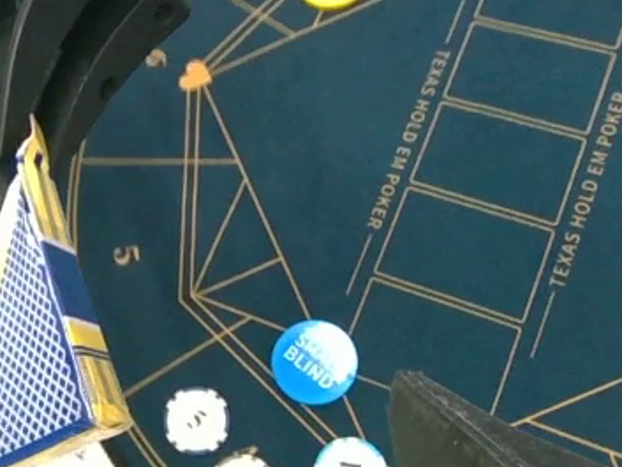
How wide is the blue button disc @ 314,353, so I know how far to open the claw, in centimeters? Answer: Side to side, the width of the blue button disc @ 314,353 is about 4.9 centimeters.
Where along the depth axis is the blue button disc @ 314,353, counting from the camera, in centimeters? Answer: The camera is separated from the blue button disc @ 314,353 by 40.5 centimeters.
